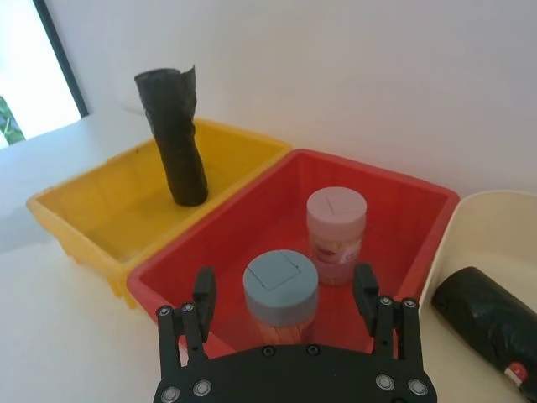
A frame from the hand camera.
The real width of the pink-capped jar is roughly 44 mm.
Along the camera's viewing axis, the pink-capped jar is 268 mm out.
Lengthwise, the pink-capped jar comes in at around 88 mm.
